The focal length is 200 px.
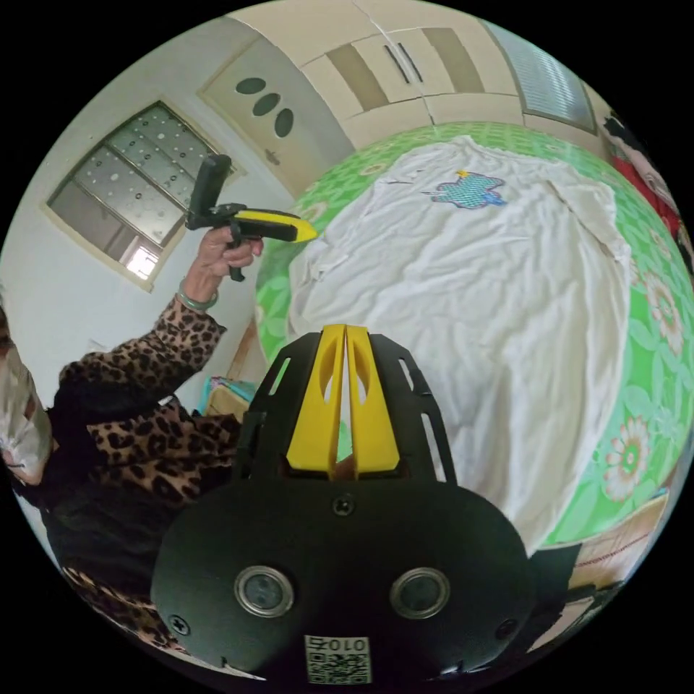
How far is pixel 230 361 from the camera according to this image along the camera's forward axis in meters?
1.50

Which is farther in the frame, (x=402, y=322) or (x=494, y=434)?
(x=402, y=322)

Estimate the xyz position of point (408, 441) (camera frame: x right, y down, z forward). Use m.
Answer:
(0.021, 0.030, 0.065)

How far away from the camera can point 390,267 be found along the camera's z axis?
21.7cm

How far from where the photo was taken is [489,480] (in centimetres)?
10.7

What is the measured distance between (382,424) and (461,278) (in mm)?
172

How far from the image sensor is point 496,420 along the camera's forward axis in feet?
0.39

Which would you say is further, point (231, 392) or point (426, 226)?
point (231, 392)

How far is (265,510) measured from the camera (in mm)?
42

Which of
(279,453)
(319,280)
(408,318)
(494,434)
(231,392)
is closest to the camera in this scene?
(279,453)

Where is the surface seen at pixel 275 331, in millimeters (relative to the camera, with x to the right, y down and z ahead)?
(-100, -33, 266)

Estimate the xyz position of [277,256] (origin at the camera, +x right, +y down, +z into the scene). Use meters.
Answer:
(-0.139, -0.194, 0.359)

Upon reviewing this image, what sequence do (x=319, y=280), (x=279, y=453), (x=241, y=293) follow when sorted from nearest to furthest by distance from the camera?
(x=279, y=453) → (x=319, y=280) → (x=241, y=293)

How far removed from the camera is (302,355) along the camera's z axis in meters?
0.10

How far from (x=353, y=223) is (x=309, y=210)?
0.617 ft

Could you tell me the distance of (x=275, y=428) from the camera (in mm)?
68

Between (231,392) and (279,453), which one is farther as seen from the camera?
(231,392)

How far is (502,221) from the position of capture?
16.7 centimetres

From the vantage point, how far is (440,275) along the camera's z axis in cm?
18.3

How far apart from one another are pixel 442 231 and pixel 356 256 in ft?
0.37

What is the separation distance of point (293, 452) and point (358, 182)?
0.51 meters

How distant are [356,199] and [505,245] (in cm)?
28.1

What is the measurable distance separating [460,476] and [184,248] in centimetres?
168.1
